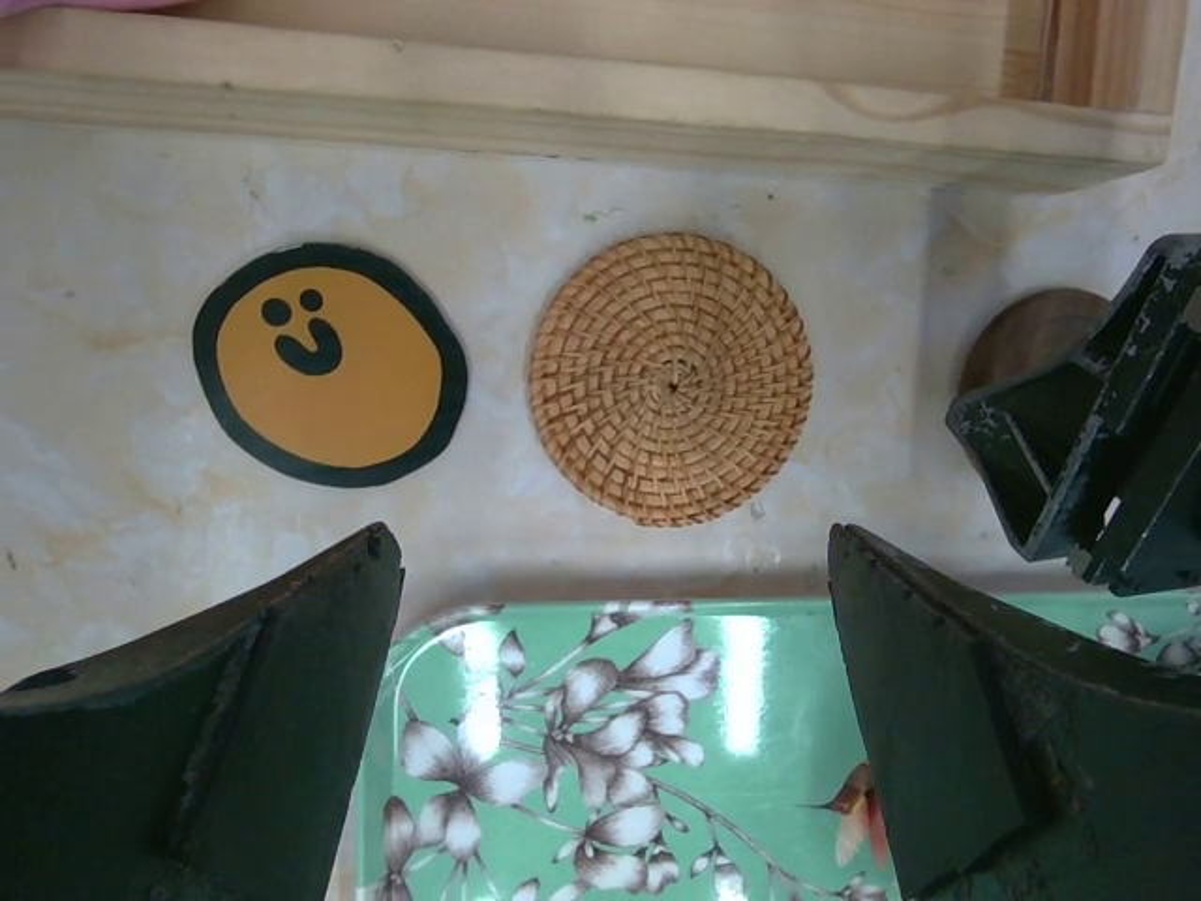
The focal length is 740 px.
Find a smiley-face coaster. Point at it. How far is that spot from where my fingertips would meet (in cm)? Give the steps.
Where the fingertips would meet: pixel (614, 546), depth ≈ 14.9 cm
Smiley-face coaster: pixel (331, 365), depth ≈ 25.2 cm
Ahead = object depth − fingertip depth = 25.2 − 14.9 = 10.3 cm
Right of the fingertips ≈ -9.7 cm
Down from the fingertips ≈ -4.9 cm
Distance = √(ahead² + right² + down²) = √(10.3² + (-9.7)² + (-4.9)²) = 15.0 cm
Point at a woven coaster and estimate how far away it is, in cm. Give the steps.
Position in the image: (668, 366)
Edge pixels: (569, 479), (772, 276)
Apparent size = √((772 − 569)² + (479 − 276)²) = 287 px
Physical size ≈ 10.7 cm
Distance = focal length × physical size / apparent size = 740 × 10.7 / 287 = 27.6 cm
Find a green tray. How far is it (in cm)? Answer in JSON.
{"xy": [565, 751], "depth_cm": 28.5}
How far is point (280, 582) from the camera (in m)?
0.112
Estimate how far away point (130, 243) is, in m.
0.238
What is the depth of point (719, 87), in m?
0.213
